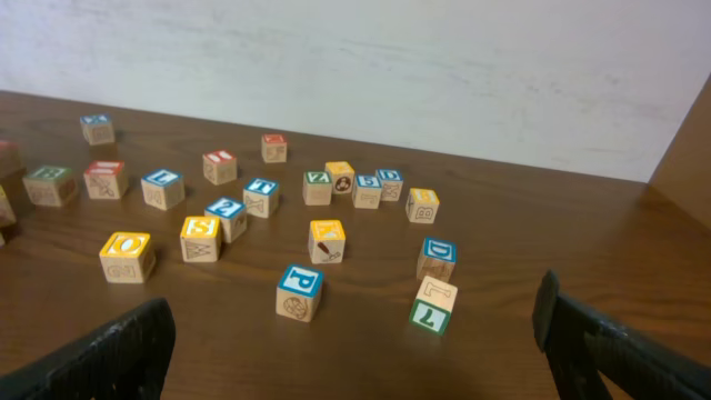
[request] how far is the cube @ (302, 279) off the gripper centerline, left or right? [centimeters] Use signs: + is right.
[reply] -4.0
[request] In which lateral direction, left or right, does the yellow block @ (327, 228) sit relative to the gripper?
[reply] left
